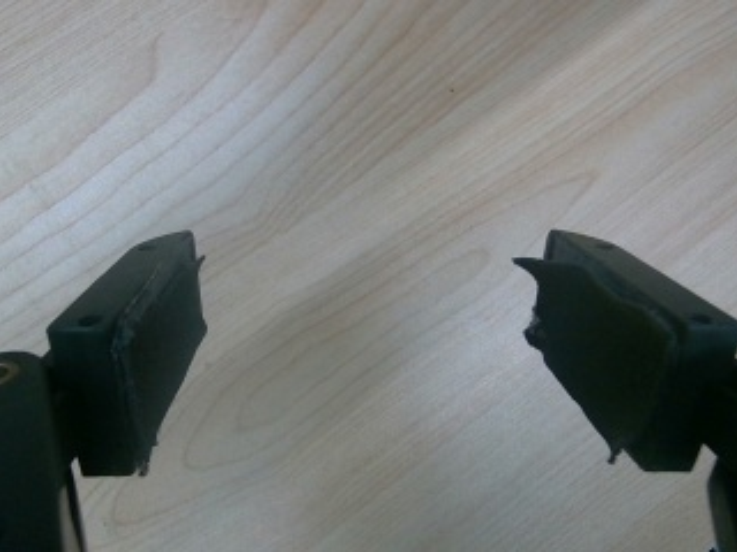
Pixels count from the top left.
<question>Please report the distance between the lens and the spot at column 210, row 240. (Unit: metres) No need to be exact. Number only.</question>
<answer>0.17</answer>
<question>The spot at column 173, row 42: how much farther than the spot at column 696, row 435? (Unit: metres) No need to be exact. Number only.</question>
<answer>0.10</answer>
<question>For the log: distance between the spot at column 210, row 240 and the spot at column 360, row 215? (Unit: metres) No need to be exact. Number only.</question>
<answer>0.05</answer>
